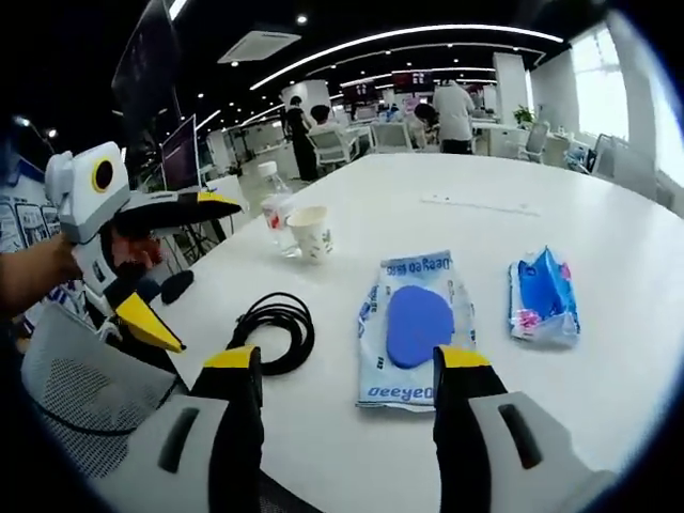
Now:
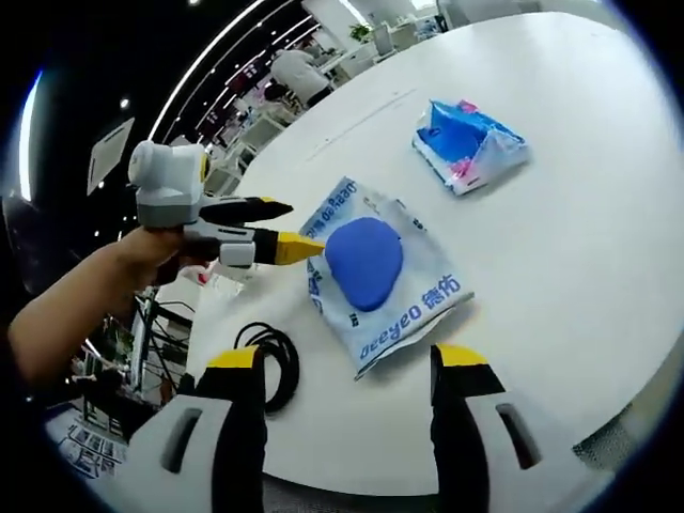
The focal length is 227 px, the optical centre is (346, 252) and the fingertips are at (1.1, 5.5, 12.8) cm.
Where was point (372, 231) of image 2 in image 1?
[437, 310]
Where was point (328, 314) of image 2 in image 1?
[363, 342]
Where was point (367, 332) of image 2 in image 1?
[384, 379]
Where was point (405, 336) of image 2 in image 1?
[413, 403]
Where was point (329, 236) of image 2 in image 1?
[403, 286]
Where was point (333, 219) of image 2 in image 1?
[416, 275]
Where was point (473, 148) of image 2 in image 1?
[546, 311]
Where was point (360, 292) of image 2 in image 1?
[398, 347]
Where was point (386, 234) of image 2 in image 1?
[445, 321]
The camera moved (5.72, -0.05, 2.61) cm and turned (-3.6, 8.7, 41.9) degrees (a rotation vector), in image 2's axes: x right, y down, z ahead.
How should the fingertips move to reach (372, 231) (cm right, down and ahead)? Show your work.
Same point in image 1: (437, 310)
Lens distortion: too large to triangulate
Estimated depth ≈ 22.7 cm
Right of the camera = (x - centre x) · depth / focal length = (372 - 346) · 22.7 / 227 = 2.6 cm
Down from the camera = (y - centre y) · depth / focal length = (231 - 252) · 22.7 / 227 = -2.1 cm
From the fingertips = (right, down, depth) - fingertips = (2.6, -2.1, 22.7) - (1.1, 5.5, 12.8) = (1.5, -7.6, 9.9) cm
Is that point where the fingertips would close? no
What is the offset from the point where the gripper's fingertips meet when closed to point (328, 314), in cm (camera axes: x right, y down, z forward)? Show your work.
Same point in image 1: (363, 342)
Lens distortion: too large to triangulate
Estimated depth ≈ 21.2 cm
Right of the camera ≈ -1.7 cm
Down from the camera ≈ 6.0 cm
From the fingertips = (right, down, depth) - fingertips = (-1.7, 6.0, 21.2) - (1.1, 5.5, 12.8) = (-2.8, 0.5, 8.4) cm
Is that point where the fingertips would close? no
